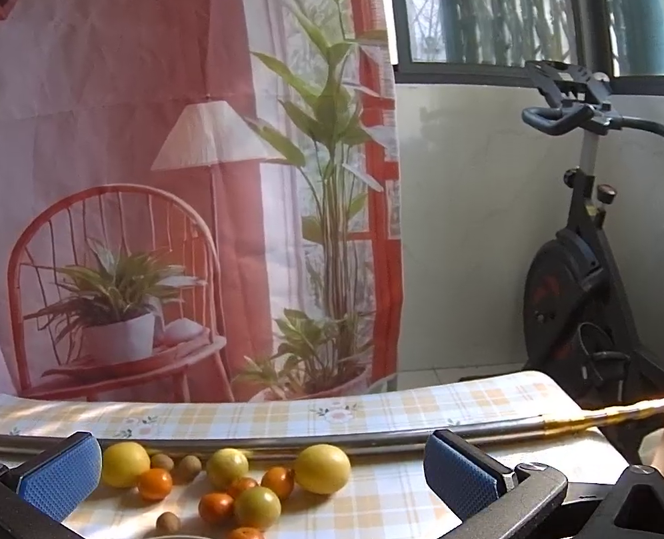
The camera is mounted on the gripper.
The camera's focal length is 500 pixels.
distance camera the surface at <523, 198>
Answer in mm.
1569 mm from the camera.
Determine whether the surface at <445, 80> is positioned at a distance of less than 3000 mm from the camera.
yes
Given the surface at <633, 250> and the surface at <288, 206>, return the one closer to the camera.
The surface at <288, 206> is in front.
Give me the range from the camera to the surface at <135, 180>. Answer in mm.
Maybe 822 mm.
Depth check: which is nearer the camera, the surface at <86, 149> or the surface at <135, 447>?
The surface at <135, 447> is nearer the lens.
